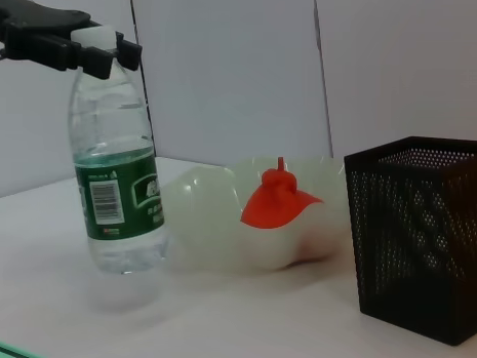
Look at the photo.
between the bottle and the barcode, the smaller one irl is the barcode.
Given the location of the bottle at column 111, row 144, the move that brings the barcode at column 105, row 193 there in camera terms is 0.4cm right, 3.5cm up and 0.2cm back.
